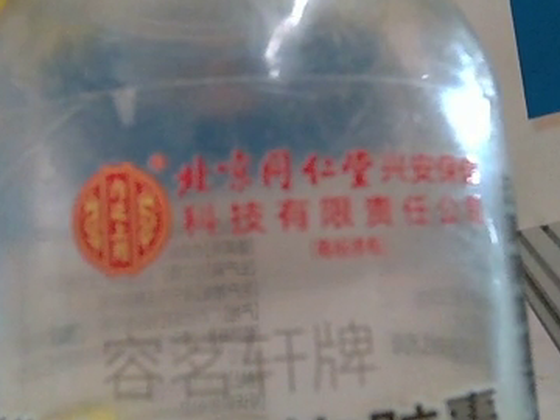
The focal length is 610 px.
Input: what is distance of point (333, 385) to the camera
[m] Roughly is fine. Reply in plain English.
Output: The depth is 0.05 m.
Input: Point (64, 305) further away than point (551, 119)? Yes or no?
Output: no
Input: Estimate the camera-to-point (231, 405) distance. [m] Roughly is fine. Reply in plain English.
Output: 0.05 m.
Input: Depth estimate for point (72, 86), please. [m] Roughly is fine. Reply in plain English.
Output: Roughly 0.05 m.
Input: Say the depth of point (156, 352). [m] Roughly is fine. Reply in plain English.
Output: Roughly 0.05 m.
